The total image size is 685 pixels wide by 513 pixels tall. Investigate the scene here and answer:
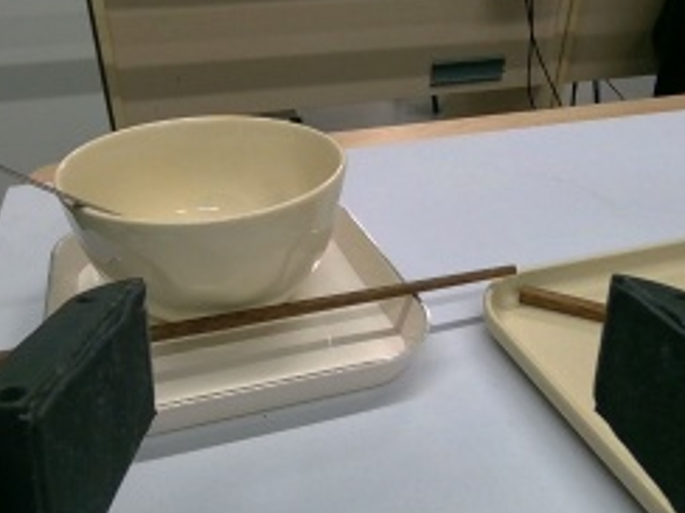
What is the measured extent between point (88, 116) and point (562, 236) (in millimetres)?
1230

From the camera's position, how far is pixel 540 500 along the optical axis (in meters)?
0.193

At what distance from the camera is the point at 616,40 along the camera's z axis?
5.682 ft

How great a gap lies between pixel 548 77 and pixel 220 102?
90.6 centimetres

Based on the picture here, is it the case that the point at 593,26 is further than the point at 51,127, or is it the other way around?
the point at 593,26

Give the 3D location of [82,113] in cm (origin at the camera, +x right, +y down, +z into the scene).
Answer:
(-57.0, -31.4, 131.9)

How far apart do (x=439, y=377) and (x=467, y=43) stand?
1.500m

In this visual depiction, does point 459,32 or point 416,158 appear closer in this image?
point 416,158

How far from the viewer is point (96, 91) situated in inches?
51.48

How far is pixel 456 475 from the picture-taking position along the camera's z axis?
0.659ft

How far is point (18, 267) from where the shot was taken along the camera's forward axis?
0.309 m

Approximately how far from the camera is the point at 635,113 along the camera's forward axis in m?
0.604

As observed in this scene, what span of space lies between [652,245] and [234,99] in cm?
127.8

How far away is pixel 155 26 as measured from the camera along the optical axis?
131.7 cm

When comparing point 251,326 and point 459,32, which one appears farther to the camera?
point 459,32

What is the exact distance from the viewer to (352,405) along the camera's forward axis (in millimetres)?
229

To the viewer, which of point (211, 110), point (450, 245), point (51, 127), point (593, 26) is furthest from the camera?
point (593, 26)

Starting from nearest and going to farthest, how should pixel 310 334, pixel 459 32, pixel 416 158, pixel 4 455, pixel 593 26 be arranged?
pixel 4 455, pixel 310 334, pixel 416 158, pixel 459 32, pixel 593 26

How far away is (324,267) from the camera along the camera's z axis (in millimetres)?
312

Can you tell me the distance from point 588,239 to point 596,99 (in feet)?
5.781

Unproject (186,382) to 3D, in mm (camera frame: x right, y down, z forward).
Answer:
(-61, 49, 234)

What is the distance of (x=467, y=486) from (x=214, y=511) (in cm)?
8.1

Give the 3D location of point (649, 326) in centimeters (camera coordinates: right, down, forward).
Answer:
(4.4, 1.0, 9.0)
